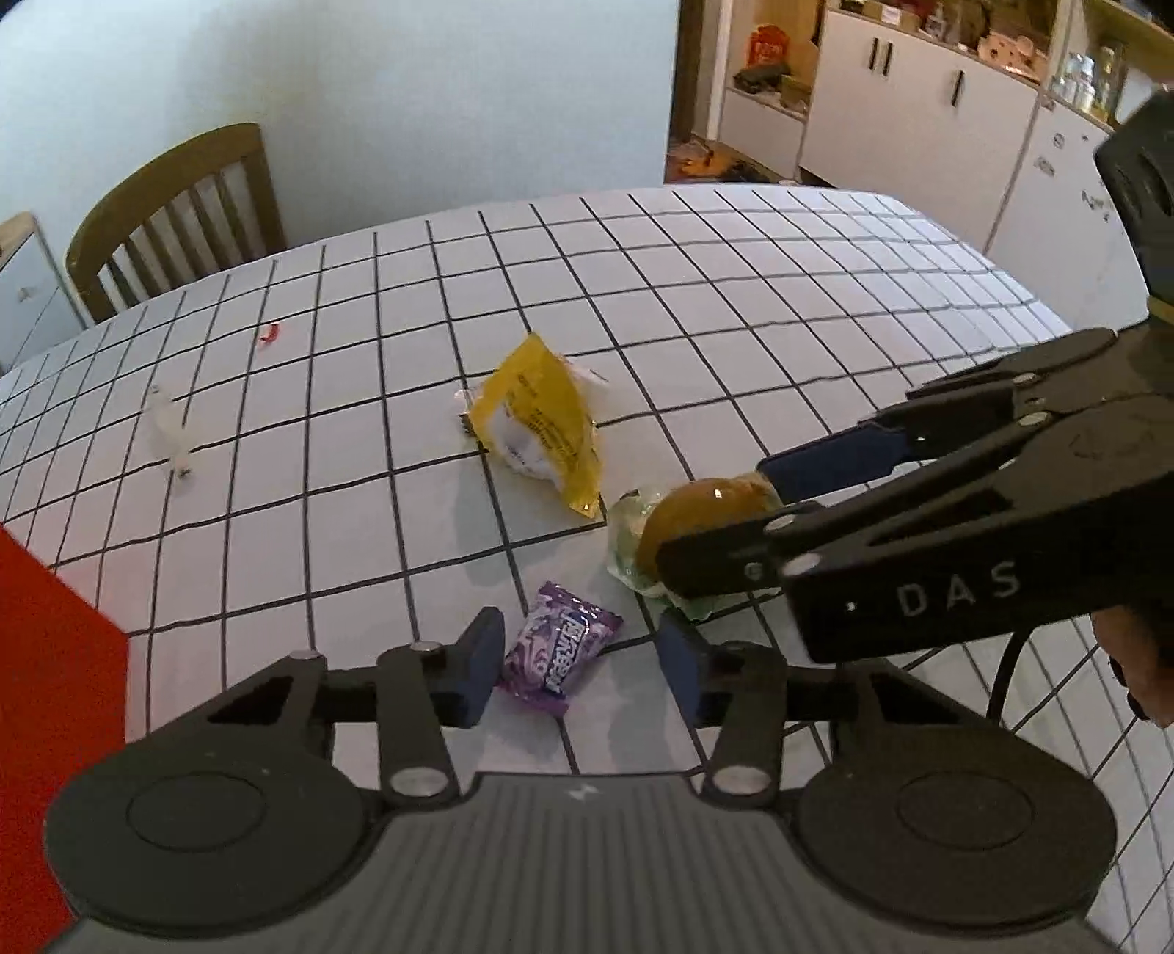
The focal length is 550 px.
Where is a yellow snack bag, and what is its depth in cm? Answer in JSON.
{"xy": [532, 415], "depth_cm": 19.2}
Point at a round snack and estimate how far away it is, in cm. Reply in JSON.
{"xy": [715, 501], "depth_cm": 17.6}
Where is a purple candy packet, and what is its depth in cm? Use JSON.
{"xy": [564, 630], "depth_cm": 16.6}
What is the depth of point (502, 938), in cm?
3.7
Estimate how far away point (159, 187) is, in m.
0.538
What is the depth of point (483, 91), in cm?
79.0
